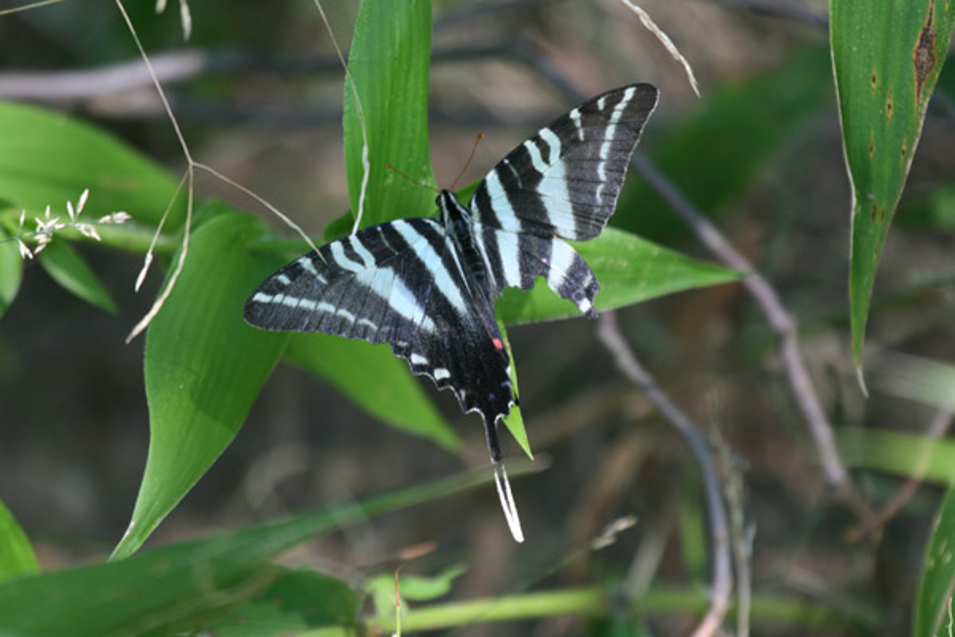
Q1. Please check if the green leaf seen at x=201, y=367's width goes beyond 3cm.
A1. no

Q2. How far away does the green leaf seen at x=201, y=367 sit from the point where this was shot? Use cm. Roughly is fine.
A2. 20cm

